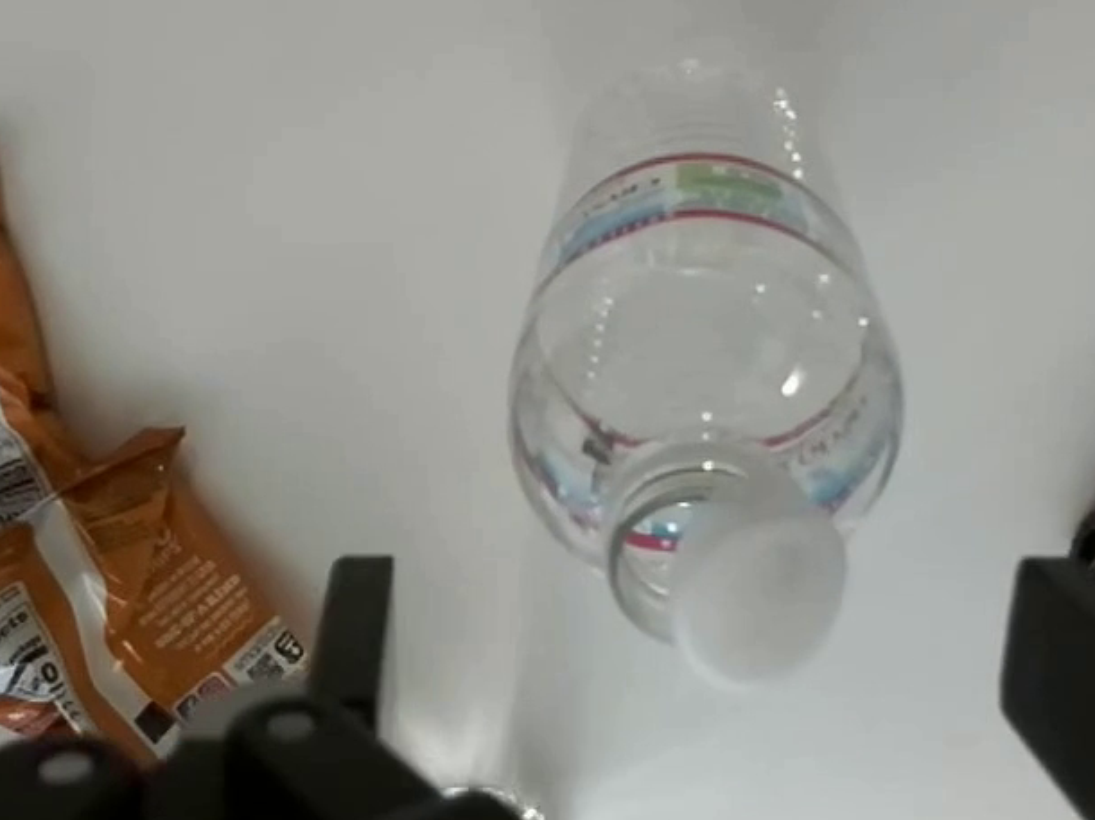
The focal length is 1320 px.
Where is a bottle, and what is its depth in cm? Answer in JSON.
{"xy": [706, 374], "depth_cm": 19.2}
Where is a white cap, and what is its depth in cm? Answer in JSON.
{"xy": [762, 549], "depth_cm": 16.4}
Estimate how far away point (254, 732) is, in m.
0.12
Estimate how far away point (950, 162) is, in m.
0.33
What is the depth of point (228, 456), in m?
0.40
